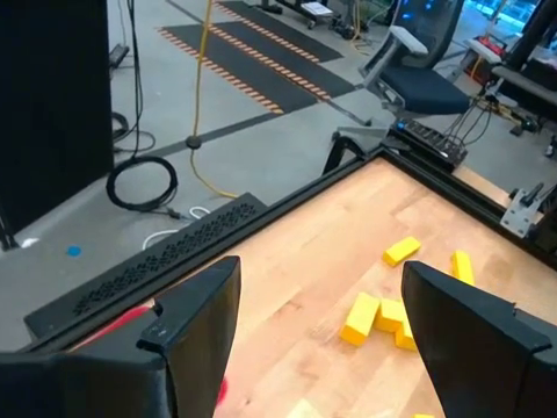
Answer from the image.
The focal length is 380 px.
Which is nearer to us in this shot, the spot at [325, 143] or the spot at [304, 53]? Going with the spot at [325, 143].
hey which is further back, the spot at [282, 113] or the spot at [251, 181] I think the spot at [282, 113].
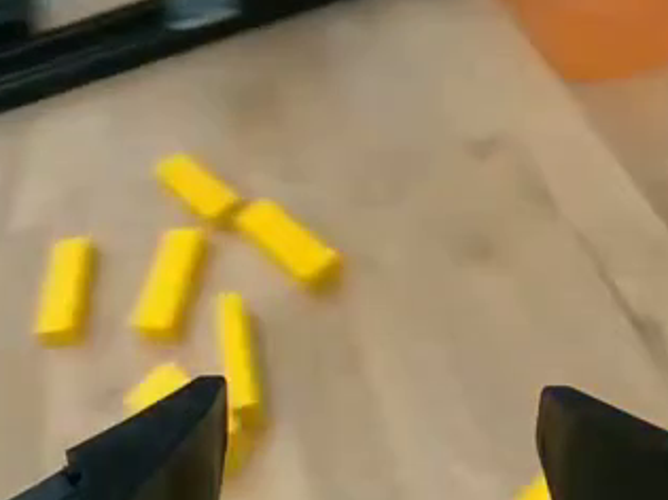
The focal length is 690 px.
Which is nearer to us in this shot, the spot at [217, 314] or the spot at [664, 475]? Going with the spot at [664, 475].
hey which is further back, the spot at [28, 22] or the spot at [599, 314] I think the spot at [28, 22].
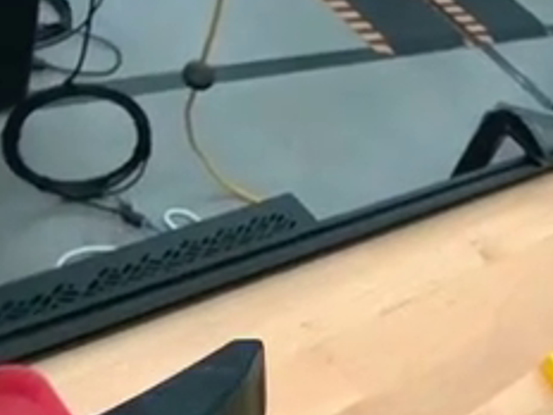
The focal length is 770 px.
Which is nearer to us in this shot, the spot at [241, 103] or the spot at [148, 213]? Going with the spot at [148, 213].
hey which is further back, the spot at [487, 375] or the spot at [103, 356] I think the spot at [487, 375].
